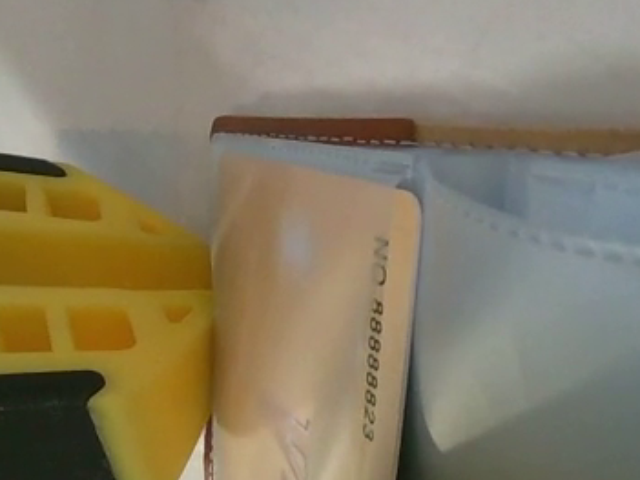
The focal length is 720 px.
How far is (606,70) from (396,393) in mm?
44

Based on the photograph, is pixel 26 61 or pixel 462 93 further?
pixel 26 61

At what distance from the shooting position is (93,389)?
0.333 ft

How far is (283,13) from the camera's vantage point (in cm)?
12.2

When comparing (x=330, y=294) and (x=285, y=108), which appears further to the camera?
(x=285, y=108)

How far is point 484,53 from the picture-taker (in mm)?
87

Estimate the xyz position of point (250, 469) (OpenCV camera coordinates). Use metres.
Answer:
(-0.012, 0.039, 0.119)

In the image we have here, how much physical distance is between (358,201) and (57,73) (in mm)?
162

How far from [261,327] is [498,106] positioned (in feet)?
0.171

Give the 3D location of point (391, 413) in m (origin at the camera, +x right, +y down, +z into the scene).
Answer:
(0.009, 0.022, 0.088)

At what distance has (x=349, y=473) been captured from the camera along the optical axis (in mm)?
95

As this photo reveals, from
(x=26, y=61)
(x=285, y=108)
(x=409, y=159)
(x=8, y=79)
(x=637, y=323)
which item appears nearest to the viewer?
(x=637, y=323)

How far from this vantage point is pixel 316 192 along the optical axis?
0.333ft

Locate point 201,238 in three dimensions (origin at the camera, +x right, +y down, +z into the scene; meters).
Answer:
(-0.024, 0.000, 0.151)

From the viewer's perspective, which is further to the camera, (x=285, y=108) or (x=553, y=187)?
(x=285, y=108)

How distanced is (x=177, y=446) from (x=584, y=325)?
76 mm

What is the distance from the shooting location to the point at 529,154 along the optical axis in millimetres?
76

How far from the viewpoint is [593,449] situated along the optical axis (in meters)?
0.068

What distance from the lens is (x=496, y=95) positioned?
8.6 centimetres

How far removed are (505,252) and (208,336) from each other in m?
0.065

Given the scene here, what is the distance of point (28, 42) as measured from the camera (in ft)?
0.813

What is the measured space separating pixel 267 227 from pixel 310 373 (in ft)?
0.080

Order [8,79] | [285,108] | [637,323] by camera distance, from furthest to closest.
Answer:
[8,79] → [285,108] → [637,323]
